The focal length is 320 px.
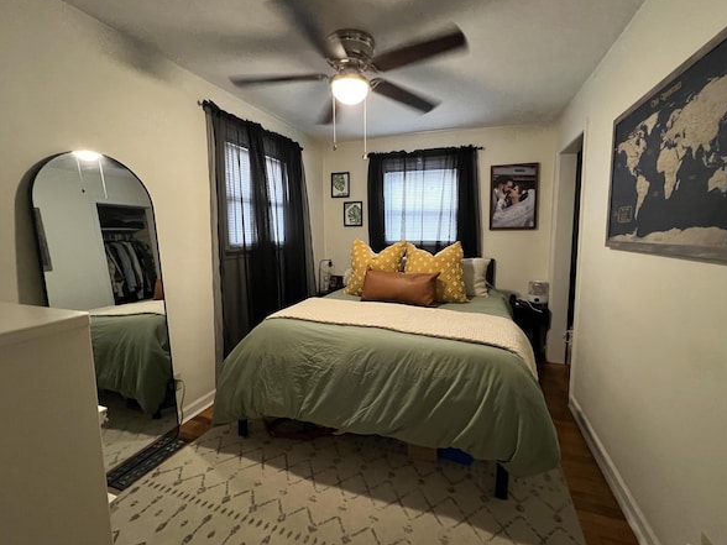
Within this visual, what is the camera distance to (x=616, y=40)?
1723 millimetres

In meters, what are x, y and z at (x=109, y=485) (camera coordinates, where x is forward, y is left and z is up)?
(1.75, 1.33, -1.12)

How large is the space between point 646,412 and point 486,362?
0.68 metres

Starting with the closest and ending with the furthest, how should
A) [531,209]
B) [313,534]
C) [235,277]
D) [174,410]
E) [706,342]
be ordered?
[706,342]
[313,534]
[174,410]
[235,277]
[531,209]

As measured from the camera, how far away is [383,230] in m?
3.74

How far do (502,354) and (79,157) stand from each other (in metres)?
2.38

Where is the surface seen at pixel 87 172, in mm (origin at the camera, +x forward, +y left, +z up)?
(1758, 1465, 534)

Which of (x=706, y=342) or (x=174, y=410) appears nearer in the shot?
(x=706, y=342)

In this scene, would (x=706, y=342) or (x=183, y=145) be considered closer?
(x=706, y=342)

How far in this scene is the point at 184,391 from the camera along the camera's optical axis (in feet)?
7.71

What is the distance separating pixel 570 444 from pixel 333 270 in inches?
117

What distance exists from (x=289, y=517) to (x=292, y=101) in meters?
2.84

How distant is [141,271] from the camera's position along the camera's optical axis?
6.66 feet

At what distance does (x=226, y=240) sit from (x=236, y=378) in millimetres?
1153

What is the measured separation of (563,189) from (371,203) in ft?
6.42

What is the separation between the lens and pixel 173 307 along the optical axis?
7.39 ft

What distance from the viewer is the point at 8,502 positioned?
0.62 metres

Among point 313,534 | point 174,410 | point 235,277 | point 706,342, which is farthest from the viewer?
point 235,277

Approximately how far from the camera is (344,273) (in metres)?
4.14

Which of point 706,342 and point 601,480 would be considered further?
point 601,480

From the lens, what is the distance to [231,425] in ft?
7.44

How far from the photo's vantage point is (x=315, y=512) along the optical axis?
1559 millimetres

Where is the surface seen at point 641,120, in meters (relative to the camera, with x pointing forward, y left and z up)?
(1.39, -1.25, 0.69)
